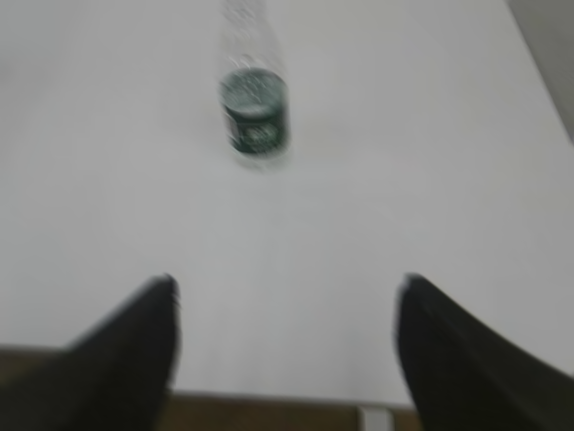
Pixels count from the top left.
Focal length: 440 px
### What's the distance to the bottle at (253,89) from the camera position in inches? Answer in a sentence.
Its depth is about 14.6 inches.

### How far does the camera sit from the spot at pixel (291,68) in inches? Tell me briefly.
Approximately 21.3 inches.

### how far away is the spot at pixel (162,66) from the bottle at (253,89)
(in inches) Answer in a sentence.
That's roughly 8.8 inches.

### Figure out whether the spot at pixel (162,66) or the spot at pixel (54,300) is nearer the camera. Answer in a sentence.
The spot at pixel (54,300) is nearer the lens.

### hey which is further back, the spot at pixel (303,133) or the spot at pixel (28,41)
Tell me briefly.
the spot at pixel (28,41)

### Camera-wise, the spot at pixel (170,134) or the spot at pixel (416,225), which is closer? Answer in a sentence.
It's the spot at pixel (416,225).

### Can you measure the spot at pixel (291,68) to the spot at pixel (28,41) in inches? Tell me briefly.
approx 13.5 inches

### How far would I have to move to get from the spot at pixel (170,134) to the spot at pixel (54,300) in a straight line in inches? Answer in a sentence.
I get 7.9 inches.

